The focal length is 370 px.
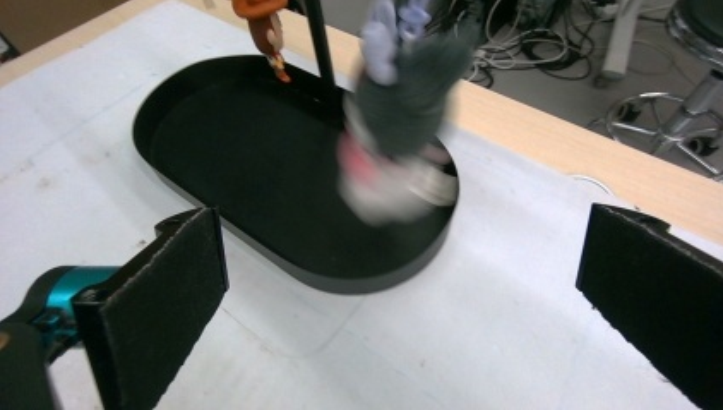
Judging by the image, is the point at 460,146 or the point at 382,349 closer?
the point at 382,349

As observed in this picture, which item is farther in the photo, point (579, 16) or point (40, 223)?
point (579, 16)

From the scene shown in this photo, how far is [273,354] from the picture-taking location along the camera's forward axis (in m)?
0.237

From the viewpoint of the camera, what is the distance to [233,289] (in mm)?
263

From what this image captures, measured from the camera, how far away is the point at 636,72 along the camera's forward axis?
1319 mm

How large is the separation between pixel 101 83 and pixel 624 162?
53.3 cm

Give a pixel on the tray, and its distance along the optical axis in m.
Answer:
(237,144), 0.340 m

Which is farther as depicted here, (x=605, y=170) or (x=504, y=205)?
(x=605, y=170)

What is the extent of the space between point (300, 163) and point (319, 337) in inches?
5.85

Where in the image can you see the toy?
(396, 127)

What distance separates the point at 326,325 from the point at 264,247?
66mm

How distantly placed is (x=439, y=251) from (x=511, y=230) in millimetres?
59

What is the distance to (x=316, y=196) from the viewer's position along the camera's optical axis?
0.996 feet

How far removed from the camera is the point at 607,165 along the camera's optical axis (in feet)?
1.086

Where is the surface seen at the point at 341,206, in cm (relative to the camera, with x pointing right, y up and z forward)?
(-1.6, -0.1, 29.6)

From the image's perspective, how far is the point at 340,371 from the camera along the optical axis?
0.229 meters

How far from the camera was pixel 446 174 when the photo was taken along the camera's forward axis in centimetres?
28.3

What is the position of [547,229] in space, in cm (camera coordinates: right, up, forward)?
(13.8, -1.8, 27.6)

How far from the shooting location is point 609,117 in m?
1.018
